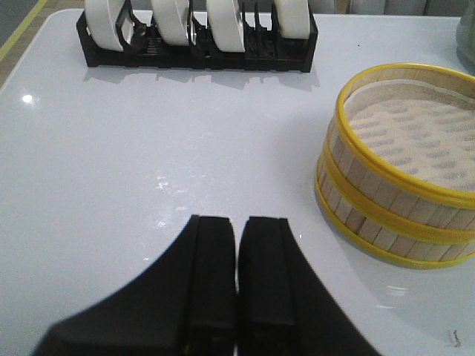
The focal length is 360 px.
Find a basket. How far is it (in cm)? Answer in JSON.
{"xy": [395, 179], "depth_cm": 33.8}
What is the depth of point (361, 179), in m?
0.373
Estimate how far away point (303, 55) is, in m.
0.646
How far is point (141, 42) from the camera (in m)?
0.666
